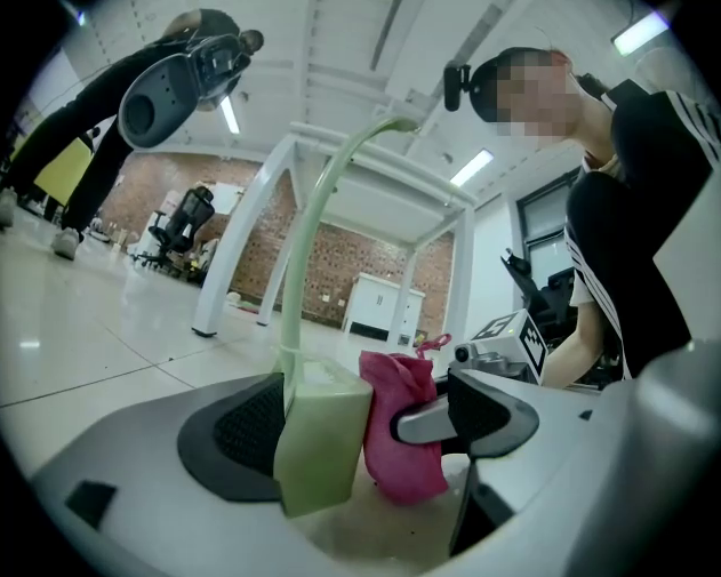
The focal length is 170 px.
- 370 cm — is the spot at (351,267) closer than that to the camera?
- yes
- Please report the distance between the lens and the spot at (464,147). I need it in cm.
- 192.2 cm
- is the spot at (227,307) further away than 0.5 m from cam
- yes
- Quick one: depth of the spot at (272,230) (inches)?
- 99.1 in
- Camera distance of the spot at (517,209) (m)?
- 2.118 m
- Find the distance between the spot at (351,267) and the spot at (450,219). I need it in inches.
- 82.9 in
